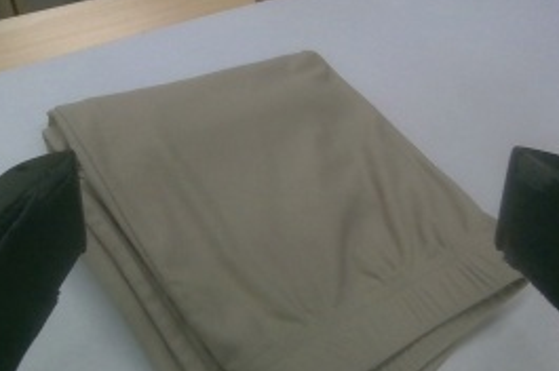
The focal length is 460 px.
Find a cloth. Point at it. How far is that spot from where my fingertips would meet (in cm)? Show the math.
Where the fingertips would meet: pixel (284, 169), depth ≈ 11.4 cm
Cloth: pixel (273, 211), depth ≈ 21.6 cm
Forward = object depth - fingertip depth = 21.6 - 11.4 = 10.2 cm
Right of the fingertips ≈ 0.3 cm
Down from the fingertips ≈ 2.7 cm
Distance = √(forward² + right² + down²) = √(10.2² + 0.3² + 2.7²) = 10.6 cm
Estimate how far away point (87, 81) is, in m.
0.303
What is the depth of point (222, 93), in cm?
26.7
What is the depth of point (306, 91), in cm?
28.1
